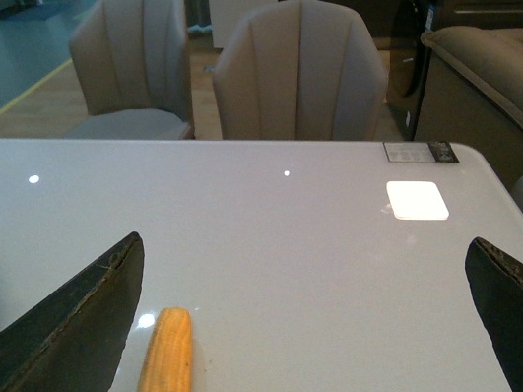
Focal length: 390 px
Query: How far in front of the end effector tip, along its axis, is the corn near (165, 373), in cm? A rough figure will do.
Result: About 14 cm.
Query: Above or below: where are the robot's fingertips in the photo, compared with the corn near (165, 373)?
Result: Above.
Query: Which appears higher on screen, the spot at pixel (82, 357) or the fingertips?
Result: The fingertips.
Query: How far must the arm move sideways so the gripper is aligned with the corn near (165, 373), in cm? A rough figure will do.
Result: 11 cm to the left.
